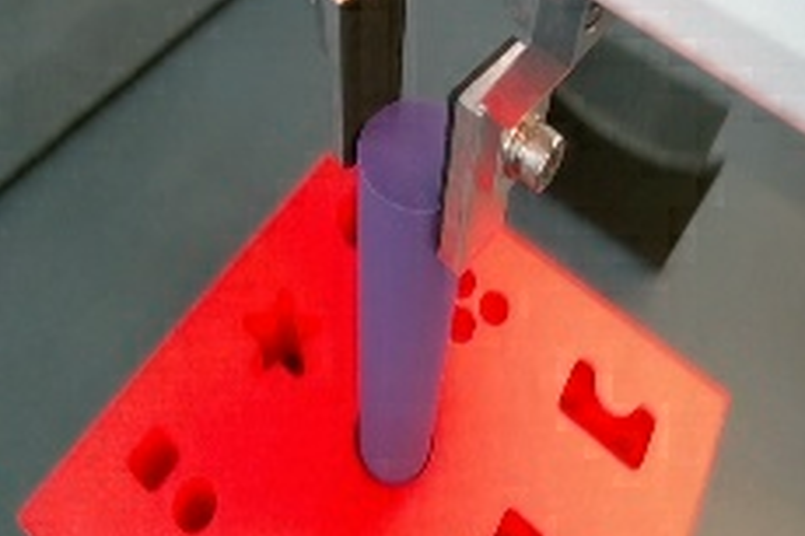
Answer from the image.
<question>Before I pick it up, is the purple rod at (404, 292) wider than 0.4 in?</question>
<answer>yes</answer>
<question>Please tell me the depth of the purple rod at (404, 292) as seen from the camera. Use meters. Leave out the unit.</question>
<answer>0.158</answer>
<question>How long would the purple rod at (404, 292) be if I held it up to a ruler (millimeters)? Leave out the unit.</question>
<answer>123</answer>
